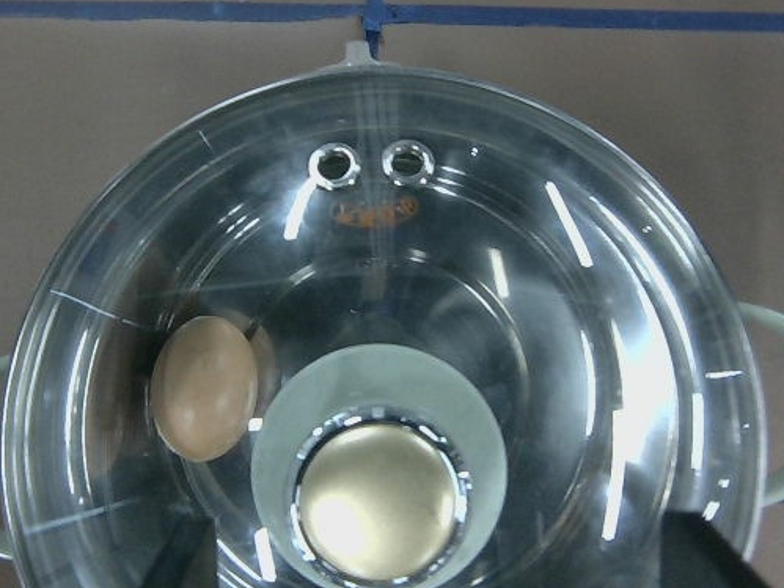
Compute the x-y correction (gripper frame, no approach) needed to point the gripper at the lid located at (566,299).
6.1cm to the right; 3.4cm up
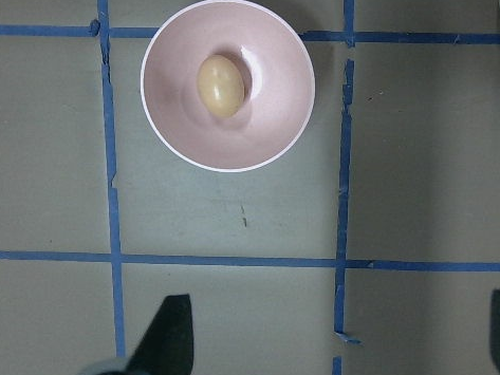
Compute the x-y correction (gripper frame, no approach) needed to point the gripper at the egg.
8.5cm to the left; 6.8cm up
